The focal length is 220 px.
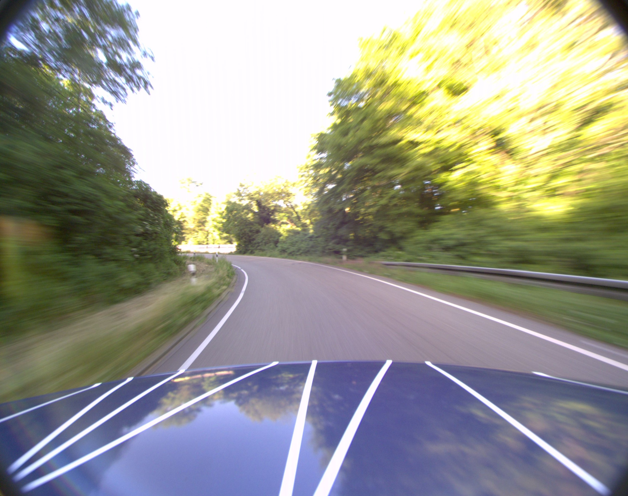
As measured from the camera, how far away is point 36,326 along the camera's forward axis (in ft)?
16.7

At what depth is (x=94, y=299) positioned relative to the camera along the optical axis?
21.8 feet

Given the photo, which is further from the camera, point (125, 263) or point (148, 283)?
point (148, 283)

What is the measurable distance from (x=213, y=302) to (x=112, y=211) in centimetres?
487

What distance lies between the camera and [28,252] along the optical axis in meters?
5.67

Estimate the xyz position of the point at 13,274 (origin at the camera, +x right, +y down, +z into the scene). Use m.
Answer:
(-7.36, 0.57, 5.38)

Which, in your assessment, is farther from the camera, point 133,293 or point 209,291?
point 133,293

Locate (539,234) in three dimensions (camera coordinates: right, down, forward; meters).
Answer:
(7.58, -0.54, 7.47)

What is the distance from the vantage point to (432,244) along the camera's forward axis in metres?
9.29

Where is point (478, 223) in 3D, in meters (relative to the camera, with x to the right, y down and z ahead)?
(6.16, -1.02, 8.33)

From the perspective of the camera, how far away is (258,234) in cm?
3566

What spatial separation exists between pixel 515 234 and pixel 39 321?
1266 cm

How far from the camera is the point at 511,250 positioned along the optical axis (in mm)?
6815

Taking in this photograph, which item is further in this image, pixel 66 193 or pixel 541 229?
pixel 541 229

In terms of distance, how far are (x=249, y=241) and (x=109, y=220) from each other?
27.1 meters

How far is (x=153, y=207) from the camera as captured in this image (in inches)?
540

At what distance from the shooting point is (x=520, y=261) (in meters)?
6.87

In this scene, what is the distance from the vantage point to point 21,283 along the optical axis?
18.0 ft

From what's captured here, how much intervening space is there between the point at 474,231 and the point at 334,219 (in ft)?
37.3

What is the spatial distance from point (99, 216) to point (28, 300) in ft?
10.7

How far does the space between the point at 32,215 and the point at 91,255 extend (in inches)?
96.3

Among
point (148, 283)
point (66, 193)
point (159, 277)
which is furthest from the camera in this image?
point (159, 277)

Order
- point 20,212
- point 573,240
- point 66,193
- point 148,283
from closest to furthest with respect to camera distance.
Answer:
point 20,212
point 66,193
point 573,240
point 148,283
